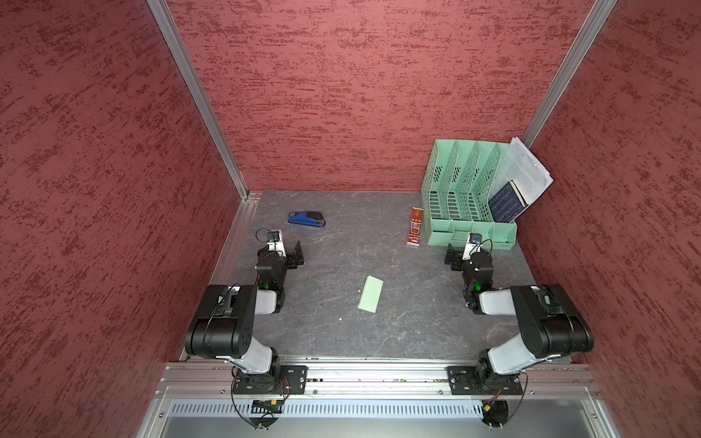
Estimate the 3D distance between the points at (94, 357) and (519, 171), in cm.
132.7
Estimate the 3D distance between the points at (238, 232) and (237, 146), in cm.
36.1
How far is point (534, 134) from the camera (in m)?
1.006
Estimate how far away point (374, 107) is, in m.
0.942
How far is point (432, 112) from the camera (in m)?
0.955
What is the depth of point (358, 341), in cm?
82.7
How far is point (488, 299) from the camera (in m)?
0.682
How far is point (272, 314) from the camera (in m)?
0.877
